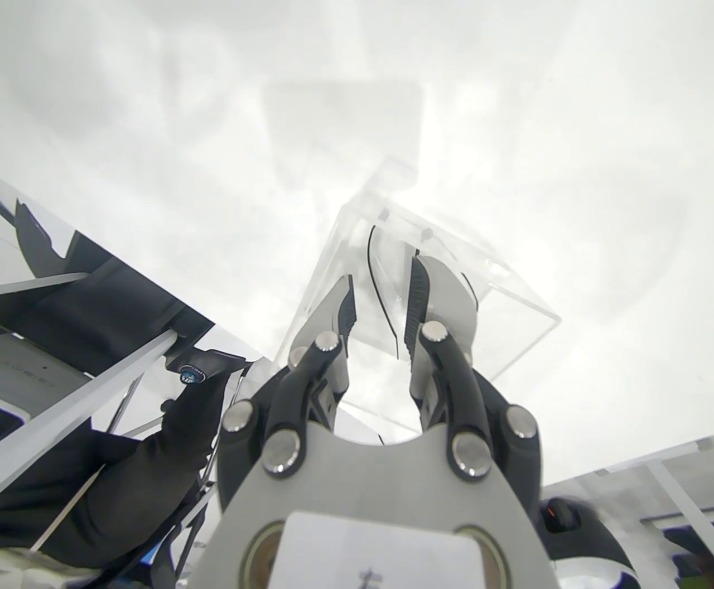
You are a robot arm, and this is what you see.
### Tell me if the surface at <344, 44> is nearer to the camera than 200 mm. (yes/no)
Yes.

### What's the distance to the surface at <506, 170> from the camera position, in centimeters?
11.3

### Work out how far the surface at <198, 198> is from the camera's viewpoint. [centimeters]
13.0

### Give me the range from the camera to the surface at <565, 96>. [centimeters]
10.0

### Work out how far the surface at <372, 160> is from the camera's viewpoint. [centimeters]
11.5

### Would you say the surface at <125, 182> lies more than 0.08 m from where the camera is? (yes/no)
Yes.

